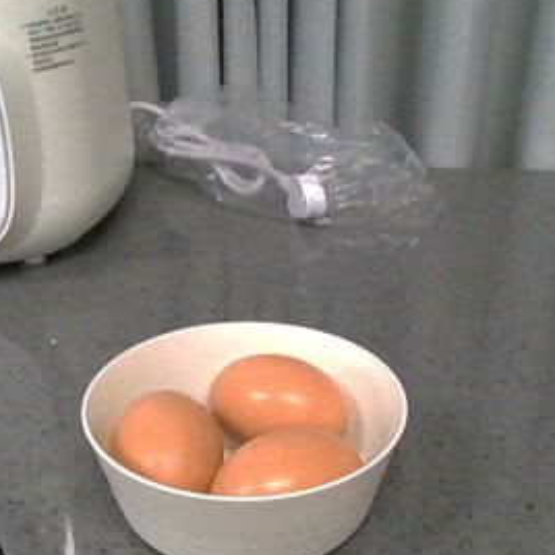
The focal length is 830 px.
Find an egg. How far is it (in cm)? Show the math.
Position in the image: (166, 440)
Opposite edges: (120, 413), (220, 463)
Apparent size = √((220 - 120)² + (463 - 413)²) = 112 px
Real size ≈ 4.3 cm
Depth = focal length · real size / apparent size = 830 · 4.3 / 112 = 31.9 cm
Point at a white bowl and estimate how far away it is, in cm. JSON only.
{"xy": [218, 533], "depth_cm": 26.9}
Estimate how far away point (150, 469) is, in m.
0.286
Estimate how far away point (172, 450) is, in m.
0.289
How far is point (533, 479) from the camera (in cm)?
33.9
